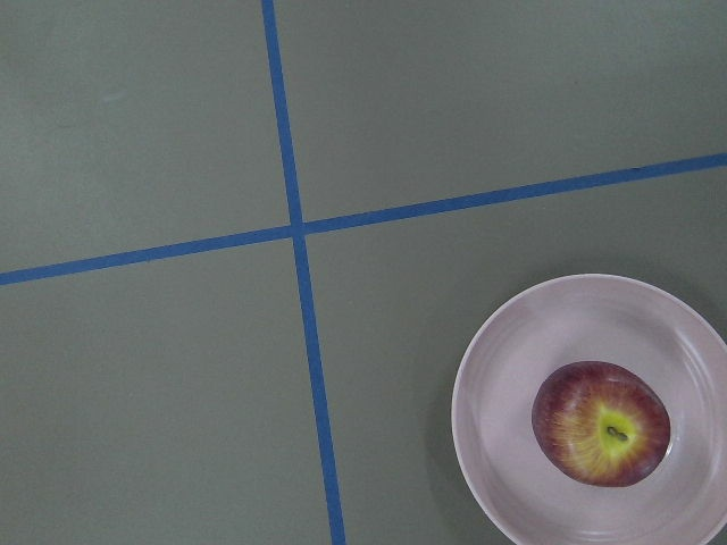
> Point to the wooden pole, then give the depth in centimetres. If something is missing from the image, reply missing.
missing
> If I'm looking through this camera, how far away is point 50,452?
41.2 cm
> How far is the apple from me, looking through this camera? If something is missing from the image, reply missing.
31.8 cm
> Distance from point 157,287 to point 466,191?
25.9 cm
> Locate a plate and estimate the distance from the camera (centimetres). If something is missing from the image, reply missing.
511,376, 38.7 cm
